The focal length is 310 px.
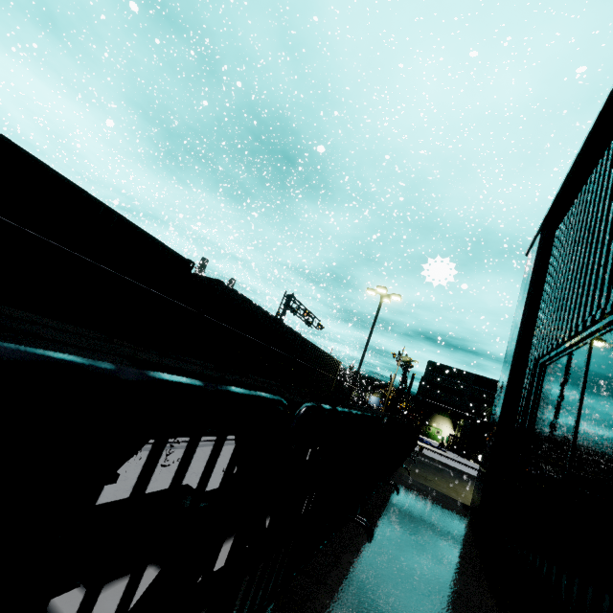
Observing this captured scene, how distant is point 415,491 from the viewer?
16.0 ft

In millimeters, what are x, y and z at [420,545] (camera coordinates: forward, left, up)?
(2865, -1070, -2234)

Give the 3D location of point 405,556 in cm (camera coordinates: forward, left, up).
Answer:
(251, -81, -205)

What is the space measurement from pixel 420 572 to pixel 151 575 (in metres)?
2.97

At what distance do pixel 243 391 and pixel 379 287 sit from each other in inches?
813

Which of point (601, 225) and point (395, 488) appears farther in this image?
point (395, 488)

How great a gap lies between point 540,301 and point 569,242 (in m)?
1.13

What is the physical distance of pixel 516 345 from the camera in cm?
508

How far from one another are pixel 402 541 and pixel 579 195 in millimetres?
5187

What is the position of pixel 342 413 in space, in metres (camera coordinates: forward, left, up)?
(1.53, -0.18, -0.53)

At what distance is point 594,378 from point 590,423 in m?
0.43

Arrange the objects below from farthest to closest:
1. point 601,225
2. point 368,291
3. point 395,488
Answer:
point 368,291, point 395,488, point 601,225

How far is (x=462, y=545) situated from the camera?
329 centimetres

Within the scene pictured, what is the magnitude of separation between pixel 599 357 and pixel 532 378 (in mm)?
1763

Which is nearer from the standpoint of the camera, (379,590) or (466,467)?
(379,590)

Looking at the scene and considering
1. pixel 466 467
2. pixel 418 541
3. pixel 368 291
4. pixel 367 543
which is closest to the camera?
pixel 367 543

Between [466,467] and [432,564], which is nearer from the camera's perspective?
[432,564]

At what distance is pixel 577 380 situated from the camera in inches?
127

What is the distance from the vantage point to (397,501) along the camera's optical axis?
13.0 ft

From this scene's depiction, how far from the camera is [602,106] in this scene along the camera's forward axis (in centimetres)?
342

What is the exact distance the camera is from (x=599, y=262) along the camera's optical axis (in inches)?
122

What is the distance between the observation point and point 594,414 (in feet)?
8.79

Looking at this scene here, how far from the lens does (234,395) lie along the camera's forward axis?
2.35 ft
